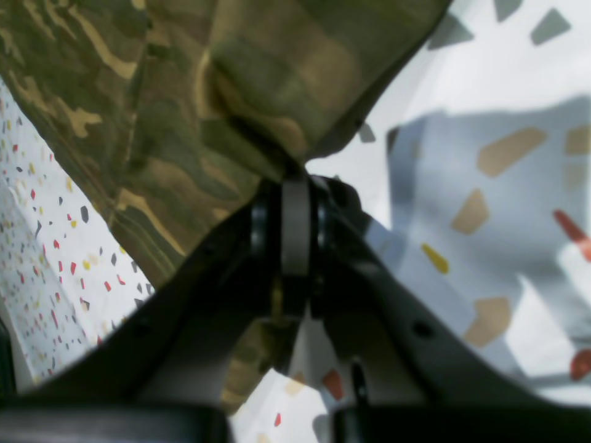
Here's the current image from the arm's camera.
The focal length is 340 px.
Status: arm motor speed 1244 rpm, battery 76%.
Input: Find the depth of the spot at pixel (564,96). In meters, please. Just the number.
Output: 0.082
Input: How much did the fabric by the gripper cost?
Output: I can't tell its price from a photo.
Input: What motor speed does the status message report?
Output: 1244 rpm
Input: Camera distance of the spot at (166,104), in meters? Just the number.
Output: 0.166
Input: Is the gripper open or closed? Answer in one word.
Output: Closed
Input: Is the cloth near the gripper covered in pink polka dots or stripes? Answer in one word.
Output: Camouflage
